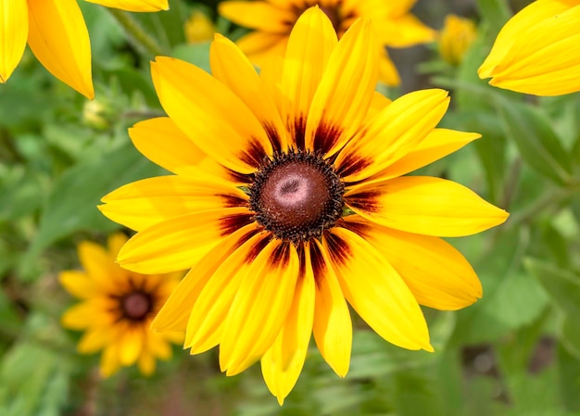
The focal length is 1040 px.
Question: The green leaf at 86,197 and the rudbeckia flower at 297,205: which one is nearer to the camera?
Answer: Closer: the rudbeckia flower

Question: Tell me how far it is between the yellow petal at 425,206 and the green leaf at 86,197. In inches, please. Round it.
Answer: About 5in apart.

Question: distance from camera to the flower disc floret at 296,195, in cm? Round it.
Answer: 24cm.

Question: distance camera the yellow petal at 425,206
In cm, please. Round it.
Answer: Approximately 22cm.

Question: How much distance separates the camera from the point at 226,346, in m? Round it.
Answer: Somewhere near 0.22m.

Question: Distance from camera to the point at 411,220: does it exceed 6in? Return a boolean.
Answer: True

